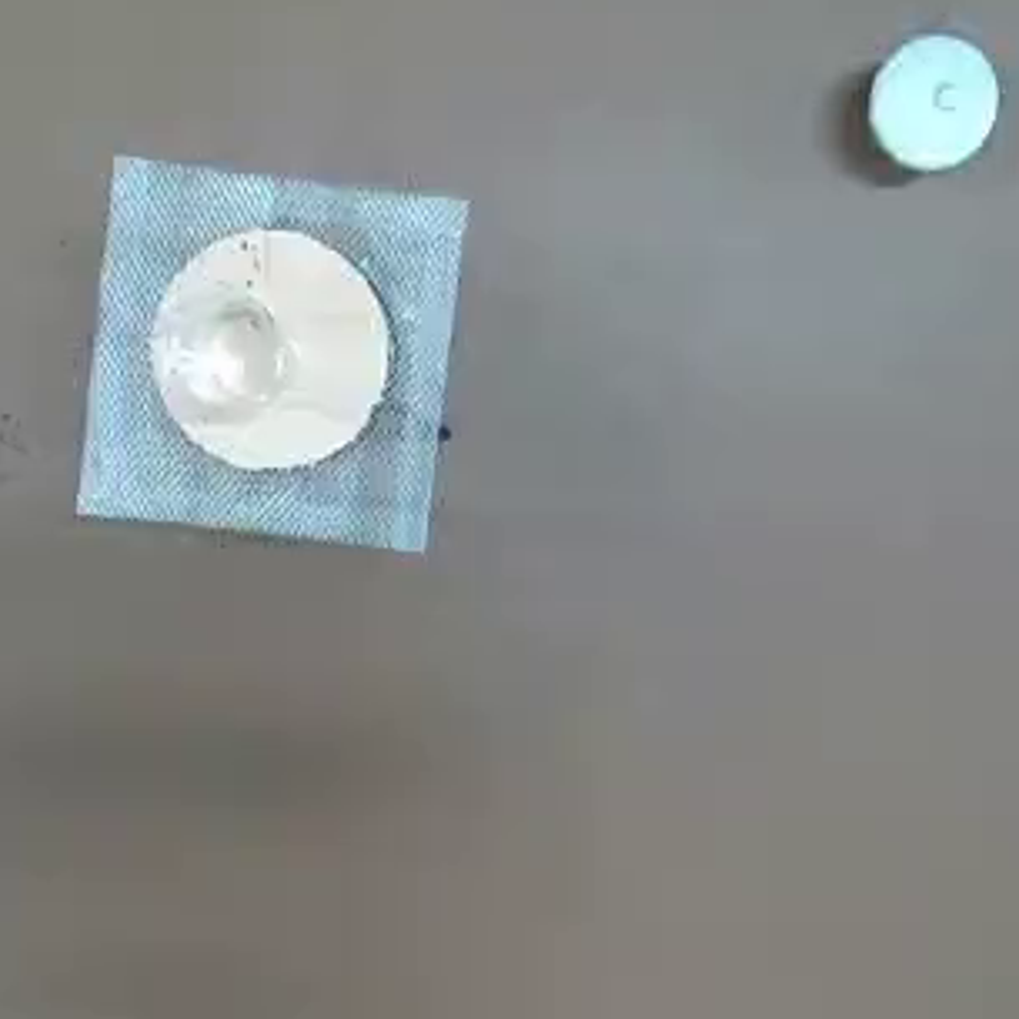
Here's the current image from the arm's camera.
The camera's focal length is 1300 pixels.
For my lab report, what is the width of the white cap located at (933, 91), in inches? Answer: around 2.0in
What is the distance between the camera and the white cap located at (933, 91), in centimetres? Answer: around 52.1cm
